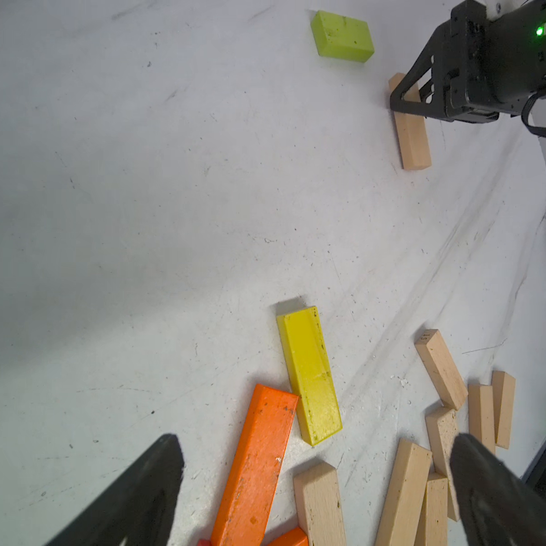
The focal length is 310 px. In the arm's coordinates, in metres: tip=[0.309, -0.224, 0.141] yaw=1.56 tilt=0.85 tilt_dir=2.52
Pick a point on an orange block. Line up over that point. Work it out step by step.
Orange block: pixel (250, 490)
Spot straight below the gripper: (206, 392)
Error right in the picture ≈ 0.027 m
Error up in the picture ≈ -0.055 m
Picture right, in the arm's axes = (cos(yaw), sin(yaw)) = (cos(1.56), sin(1.56)) = (0.011, 1.000)
Picture up, in the arm's axes = (-sin(yaw), cos(yaw)) = (-1.000, 0.011)
Move = error right × picture right + error up × picture up = 0.027 × (0.011, 1.000) + (-0.055) × (-1.000, 0.011) = (0.055, 0.026) m
Target = tip + move = (0.309, -0.224) + (0.055, 0.026) = (0.364, -0.198) m
Distance to move = √(0.055² + 0.026²) = 0.061 m
Lined up to begin with (within 0.02 m)? 0.061 ≥ 0.02, so no
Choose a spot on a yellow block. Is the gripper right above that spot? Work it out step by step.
Yellow block: pixel (320, 422)
Spot straight below the gripper: (206, 392)
Error right in the picture ≈ 0.078 m
Error up in the picture ≈ -0.024 m
Picture right, in the arm's axes = (cos(yaw), sin(yaw)) = (cos(1.56), sin(1.56)) = (0.011, 1.000)
Picture up, in the arm's axes = (-sin(yaw), cos(yaw)) = (-1.000, 0.011)
Move = error right × picture right + error up × picture up = 0.078 × (0.011, 1.000) + (-0.024) × (-1.000, 0.011) = (0.025, 0.078) m
Target = tip + move = (0.309, -0.224) + (0.025, 0.078) = (0.334, -0.146) m
Distance to move = √(0.025² + 0.078²) = 0.082 m
Lined up (within 0.02 m)? 0.082 ≥ 0.02, so no
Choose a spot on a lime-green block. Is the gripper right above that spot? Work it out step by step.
Lime-green block: pixel (341, 35)
Spot straight below the gripper: (206, 392)
Error right in the picture ≈ 0.098 m
Error up in the picture ≈ 0.284 m
Picture right, in the arm's axes = (cos(yaw), sin(yaw)) = (cos(1.56), sin(1.56)) = (0.011, 1.000)
Picture up, in the arm's axes = (-sin(yaw), cos(yaw)) = (-1.000, 0.011)
Move = error right × picture right + error up × picture up = 0.098 × (0.011, 1.000) + 0.284 × (-1.000, 0.011) = (-0.283, 0.101) m
Target = tip + move = (0.309, -0.224) + (-0.283, 0.101) = (0.026, -0.123) m
Distance to move = √((-0.283)² + 0.101²) = 0.300 m
Lined up (within 0.02 m)? 0.300 ≥ 0.02, so no
